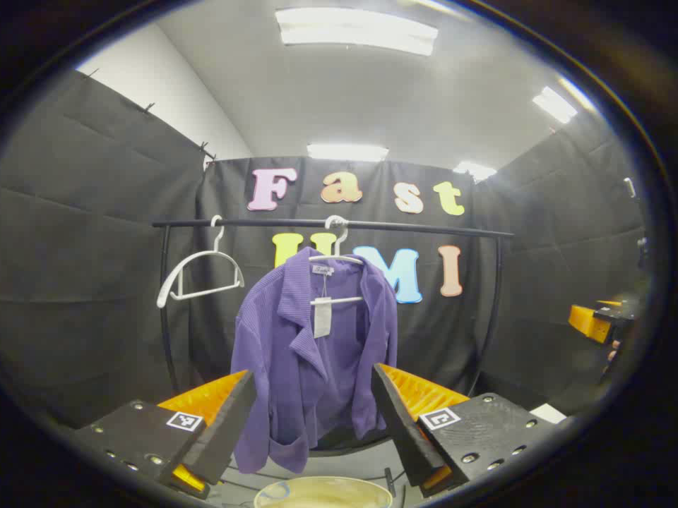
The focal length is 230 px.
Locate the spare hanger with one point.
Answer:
(200, 271)

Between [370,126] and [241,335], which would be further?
[370,126]

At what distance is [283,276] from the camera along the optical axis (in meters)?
0.365

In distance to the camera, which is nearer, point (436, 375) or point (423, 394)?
point (423, 394)

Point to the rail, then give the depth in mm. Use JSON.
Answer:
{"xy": [421, 228], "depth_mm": 466}

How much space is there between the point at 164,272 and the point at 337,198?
3.218 ft

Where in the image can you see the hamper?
(323, 492)

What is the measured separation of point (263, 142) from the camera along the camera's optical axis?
264.0 centimetres

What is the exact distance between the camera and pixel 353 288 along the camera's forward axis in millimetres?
502

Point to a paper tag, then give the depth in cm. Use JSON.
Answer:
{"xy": [321, 316], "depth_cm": 43.3}

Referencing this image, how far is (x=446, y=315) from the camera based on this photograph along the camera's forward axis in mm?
1073

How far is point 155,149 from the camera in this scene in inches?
29.87

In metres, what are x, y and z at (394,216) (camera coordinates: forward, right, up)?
(1.206, 0.310, 0.231)

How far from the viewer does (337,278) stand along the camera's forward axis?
0.475 meters

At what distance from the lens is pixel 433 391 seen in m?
0.092

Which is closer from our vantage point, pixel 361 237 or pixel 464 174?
pixel 361 237

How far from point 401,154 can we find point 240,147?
2.234 m

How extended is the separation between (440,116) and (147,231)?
290.4 centimetres

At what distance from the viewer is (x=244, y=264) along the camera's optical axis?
1.067 meters

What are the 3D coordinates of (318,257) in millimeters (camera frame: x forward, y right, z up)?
(425, -38, -7)

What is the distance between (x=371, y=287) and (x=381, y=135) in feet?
9.038
